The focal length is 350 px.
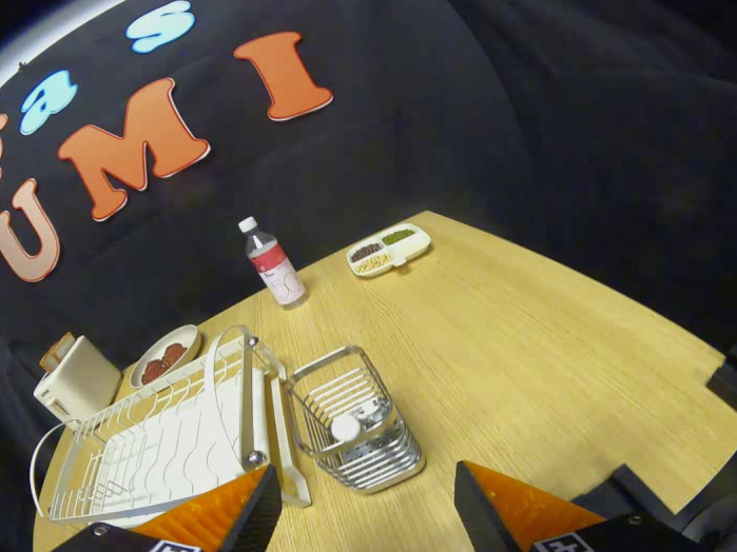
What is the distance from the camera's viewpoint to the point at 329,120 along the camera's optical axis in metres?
0.681

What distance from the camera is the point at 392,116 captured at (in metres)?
0.699

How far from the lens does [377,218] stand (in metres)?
0.793

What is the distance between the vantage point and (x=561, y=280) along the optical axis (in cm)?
39.1

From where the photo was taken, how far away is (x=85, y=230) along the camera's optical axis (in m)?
0.629

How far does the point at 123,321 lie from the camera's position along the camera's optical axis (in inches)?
29.38

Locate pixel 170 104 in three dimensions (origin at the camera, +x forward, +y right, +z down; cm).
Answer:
(57.5, -42.1, -45.9)

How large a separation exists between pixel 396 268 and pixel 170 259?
20.88 inches

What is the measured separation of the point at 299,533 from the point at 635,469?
260mm

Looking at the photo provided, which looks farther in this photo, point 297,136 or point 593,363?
point 297,136

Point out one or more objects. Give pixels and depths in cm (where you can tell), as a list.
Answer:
- bench (522,359): 29.5 cm
- dish rack (173,438): 35.7 cm
- basket (357,422)

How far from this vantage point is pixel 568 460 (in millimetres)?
179

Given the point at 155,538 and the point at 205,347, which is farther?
the point at 205,347

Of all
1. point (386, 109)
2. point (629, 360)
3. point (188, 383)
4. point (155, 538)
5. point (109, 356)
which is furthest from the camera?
point (109, 356)

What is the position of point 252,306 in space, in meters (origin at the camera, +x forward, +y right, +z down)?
(0.687, -0.241, 0.066)

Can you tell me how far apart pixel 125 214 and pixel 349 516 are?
810mm

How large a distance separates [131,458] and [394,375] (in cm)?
41.0

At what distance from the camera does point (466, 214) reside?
81.6cm
